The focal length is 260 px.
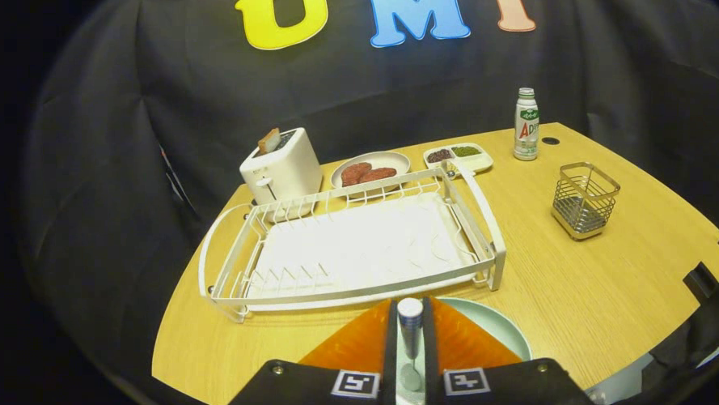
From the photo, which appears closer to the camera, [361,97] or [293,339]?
[293,339]

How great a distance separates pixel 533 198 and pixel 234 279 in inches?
23.40

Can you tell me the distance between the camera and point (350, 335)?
4.16 inches

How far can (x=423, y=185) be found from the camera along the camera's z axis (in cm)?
55.5

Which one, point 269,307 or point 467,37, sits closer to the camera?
point 269,307

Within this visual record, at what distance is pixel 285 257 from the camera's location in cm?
47.4

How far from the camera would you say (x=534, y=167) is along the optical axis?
0.510 meters

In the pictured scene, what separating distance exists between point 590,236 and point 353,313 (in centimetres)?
38.7

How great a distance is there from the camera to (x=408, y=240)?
1.410ft

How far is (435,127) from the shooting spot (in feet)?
2.792

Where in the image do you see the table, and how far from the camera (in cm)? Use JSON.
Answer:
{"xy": [598, 293], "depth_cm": 21.5}

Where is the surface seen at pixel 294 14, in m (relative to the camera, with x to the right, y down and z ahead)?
(-0.252, -0.679, 0.623)

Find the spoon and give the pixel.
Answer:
(410, 343)

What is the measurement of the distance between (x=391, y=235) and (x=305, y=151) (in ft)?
1.068

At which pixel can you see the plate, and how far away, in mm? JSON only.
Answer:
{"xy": [495, 323], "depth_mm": 234}

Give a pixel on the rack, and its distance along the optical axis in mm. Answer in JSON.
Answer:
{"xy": [357, 245], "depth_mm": 454}

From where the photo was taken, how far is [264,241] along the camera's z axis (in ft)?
1.732

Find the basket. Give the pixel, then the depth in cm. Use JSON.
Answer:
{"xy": [584, 200], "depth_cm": 28.5}

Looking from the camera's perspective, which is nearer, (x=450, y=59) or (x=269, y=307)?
(x=269, y=307)

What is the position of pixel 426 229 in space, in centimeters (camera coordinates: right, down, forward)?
(11.3, 5.3, 43.8)

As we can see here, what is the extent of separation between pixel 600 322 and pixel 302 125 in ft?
3.026

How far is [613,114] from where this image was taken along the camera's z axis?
0.610 meters
